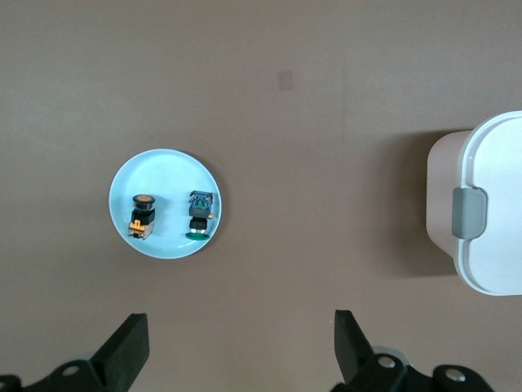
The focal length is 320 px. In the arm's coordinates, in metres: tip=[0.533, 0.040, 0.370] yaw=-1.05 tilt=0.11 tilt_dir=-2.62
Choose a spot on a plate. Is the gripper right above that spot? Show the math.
Plate: at (165, 175)
Where the gripper would land: (257, 193)
Error right in the image ≈ -0.151 m
Error up in the image ≈ 0.034 m
Image right, in the arm's axes = (cos(yaw), sin(yaw)) = (cos(-1.05), sin(-1.05)) = (0.498, -0.867)
Image up, in the arm's axes = (-sin(yaw), cos(yaw)) = (0.867, 0.498)
Move = error right · image right + error up · image up = -0.151 · (0.498, -0.867) + 0.034 · (0.867, 0.498) = (-0.046, 0.148) m
Target = tip + move = (0.533, 0.040) + (-0.046, 0.148) = (0.487, 0.188) m
Length of the move = √((-0.046)² + 0.148²) = 0.155 m
Lined up (within 0.02 m)? 0.155 ≥ 0.02, so no
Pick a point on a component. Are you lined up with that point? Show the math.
Component: at (142, 220)
Where the gripper would land: (257, 193)
Error right in the image ≈ -0.185 m
Error up in the image ≈ -0.032 m
Image right, in the arm's axes = (cos(yaw), sin(yaw)) = (cos(-1.05), sin(-1.05)) = (0.498, -0.867)
Image up, in the arm's axes = (-sin(yaw), cos(yaw)) = (0.867, 0.498)
Move = error right · image right + error up · image up = -0.185 · (0.498, -0.867) + (-0.032) · (0.867, 0.498) = (-0.120, 0.144) m
Target = tip + move = (0.533, 0.040) + (-0.120, 0.144) = (0.413, 0.184) m
Length of the move = √((-0.120)² + 0.144²) = 0.187 m
Lined up (within 0.02 m)? 0.187 ≥ 0.02, so no
